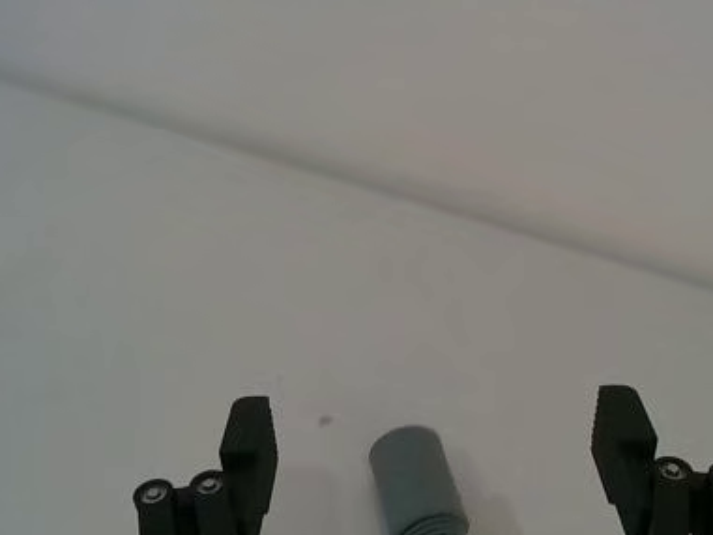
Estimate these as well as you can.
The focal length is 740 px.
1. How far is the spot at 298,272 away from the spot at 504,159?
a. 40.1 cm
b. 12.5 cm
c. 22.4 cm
b
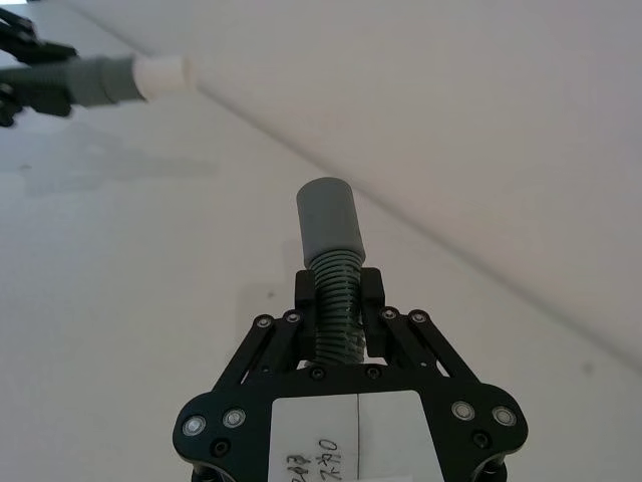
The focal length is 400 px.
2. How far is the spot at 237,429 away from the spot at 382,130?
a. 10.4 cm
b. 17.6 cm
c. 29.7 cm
c
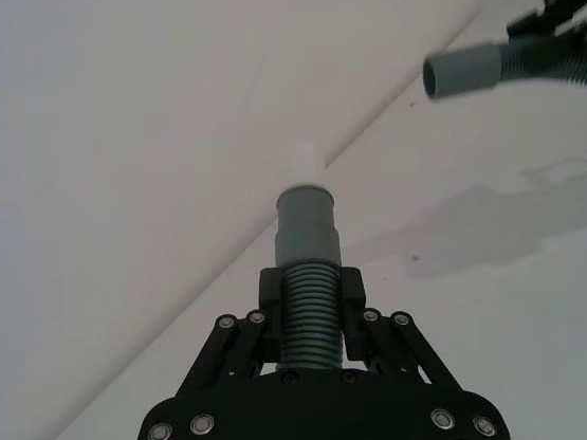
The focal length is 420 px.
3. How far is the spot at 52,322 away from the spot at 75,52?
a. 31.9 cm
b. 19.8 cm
b
